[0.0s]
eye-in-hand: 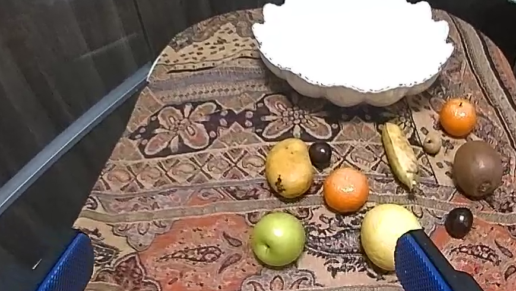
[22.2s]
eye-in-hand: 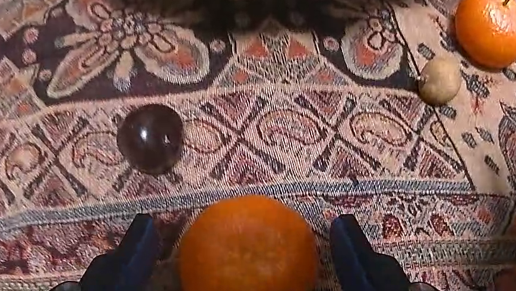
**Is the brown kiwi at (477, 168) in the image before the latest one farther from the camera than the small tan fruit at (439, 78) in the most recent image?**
yes

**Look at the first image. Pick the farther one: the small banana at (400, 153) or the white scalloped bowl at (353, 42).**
the white scalloped bowl

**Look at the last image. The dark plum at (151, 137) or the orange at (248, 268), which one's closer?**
the orange

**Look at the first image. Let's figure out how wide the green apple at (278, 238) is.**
about 4.8 centimeters

